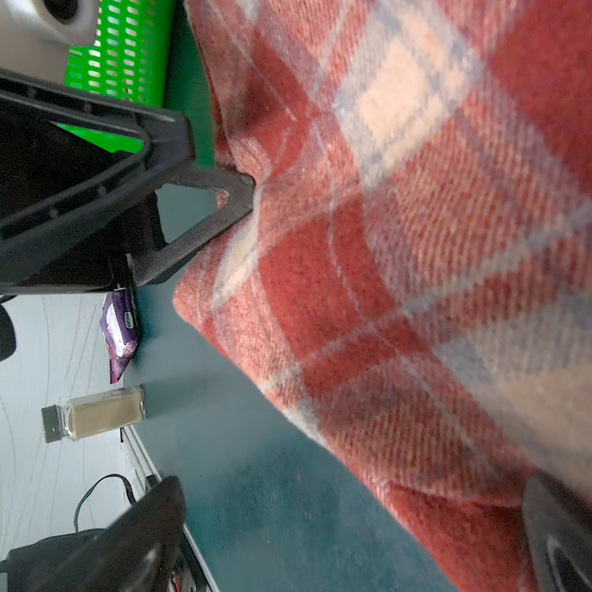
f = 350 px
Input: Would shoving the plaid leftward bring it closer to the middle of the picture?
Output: yes
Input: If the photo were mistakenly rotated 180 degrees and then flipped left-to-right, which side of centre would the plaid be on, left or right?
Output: right
